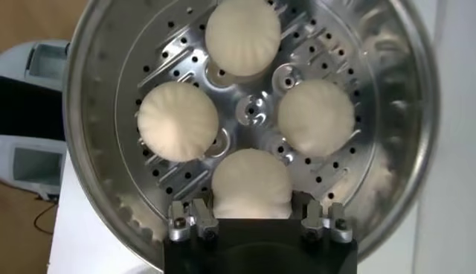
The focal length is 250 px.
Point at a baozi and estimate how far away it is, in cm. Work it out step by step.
Location: (250, 182)
Edges: (212, 183), (291, 183)
Span in the image = 291 − 212 = 79 px
Physical span ≈ 7.3 cm
Depth = focal length × physical span / span in the image = 250 × 7.3 / 79 = 23.1 cm
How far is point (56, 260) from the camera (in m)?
0.388
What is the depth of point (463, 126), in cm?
42.0
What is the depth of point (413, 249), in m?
0.410
